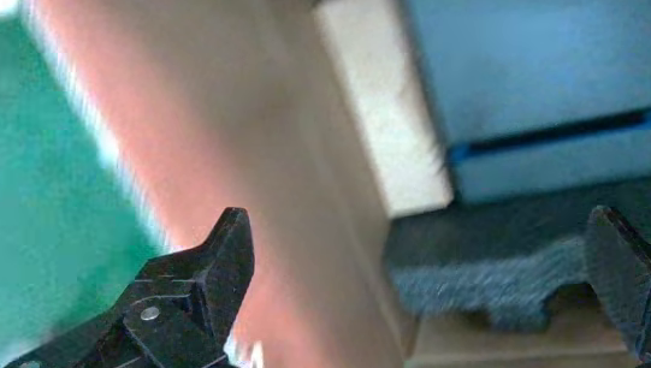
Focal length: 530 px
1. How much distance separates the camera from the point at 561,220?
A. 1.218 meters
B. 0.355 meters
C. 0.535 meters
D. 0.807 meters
B
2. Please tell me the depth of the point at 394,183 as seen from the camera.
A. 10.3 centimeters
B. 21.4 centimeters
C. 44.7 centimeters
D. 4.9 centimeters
C
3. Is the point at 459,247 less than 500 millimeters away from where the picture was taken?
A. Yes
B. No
A
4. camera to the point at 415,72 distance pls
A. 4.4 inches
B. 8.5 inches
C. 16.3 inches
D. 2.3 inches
C
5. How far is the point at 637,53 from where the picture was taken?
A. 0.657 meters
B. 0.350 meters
B
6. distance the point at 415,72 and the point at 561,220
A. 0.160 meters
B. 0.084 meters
A
